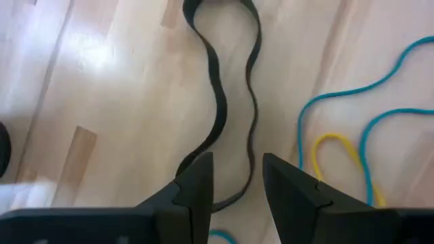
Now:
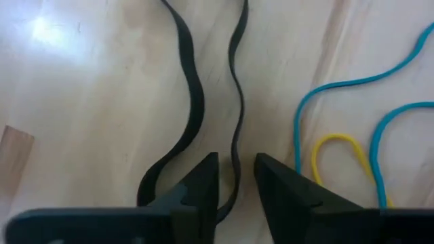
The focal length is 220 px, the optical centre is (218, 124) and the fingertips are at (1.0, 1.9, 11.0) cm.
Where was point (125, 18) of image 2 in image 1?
[167, 45]
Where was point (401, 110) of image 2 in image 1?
[385, 115]
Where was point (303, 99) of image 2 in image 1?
[305, 106]
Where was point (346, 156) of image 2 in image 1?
[339, 152]
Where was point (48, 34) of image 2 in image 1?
[110, 57]
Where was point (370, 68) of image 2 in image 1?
[359, 81]
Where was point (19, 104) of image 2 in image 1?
[87, 109]
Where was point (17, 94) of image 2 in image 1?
[86, 102]
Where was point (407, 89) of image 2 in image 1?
[390, 97]
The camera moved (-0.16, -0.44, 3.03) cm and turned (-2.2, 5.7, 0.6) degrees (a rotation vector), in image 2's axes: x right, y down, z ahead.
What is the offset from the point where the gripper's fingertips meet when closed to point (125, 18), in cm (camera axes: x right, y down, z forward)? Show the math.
Match in image 1: (167, 45)
Lens distortion: small, but there's too little parallax to triangulate reliably
Depth by eye ≈ 11.3 cm
Right of the camera = (x - centre x) · depth / focal length = (125 - 218) · 11.3 / 220 = -4.8 cm
Down from the camera = (y - centre y) · depth / focal length = (18 - 124) · 11.3 / 220 = -5.4 cm
From the fingertips = (right, down, depth) - fingertips = (-4.8, -5.4, 11.3) - (1.0, 1.9, 11.0) = (-5.8, -7.3, 0.3) cm
If I closed now, would that point be between the fingertips? no
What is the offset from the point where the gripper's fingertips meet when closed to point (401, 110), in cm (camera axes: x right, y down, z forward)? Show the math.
Match in image 1: (385, 115)
Lens distortion: small
Corrected for the turn = (385, 115) rotated by (2.2, -5.7, -0.6) degrees = (353, 106)
Parallax in x = 353 - 401 = -48 px
Pixels from centre = 353 - 218 = 135 px
Depth = (focal length · move right - pixels from centre · move ahead) / parallax = (220 · (-0.16) - 135 · 3.03) / (-48) = (-35.2 - 409.05) / (-48) = -444.25 / (-48) = 9.3 cm
Right of the camera = (x - centre x) · depth / focal length = (401 - 218) · 9.3 / 220 = 7.7 cm
Down from the camera = (y - centre y) · depth / focal length = (110 - 124) · 9.3 / 220 = -0.6 cm
From the fingertips = (right, down, depth) - fingertips = (7.7, -0.6, 9.3) - (1.0, 1.9, 11.0) = (6.7, -2.5, -1.7) cm
If I closed now, would that point be between the fingertips? no
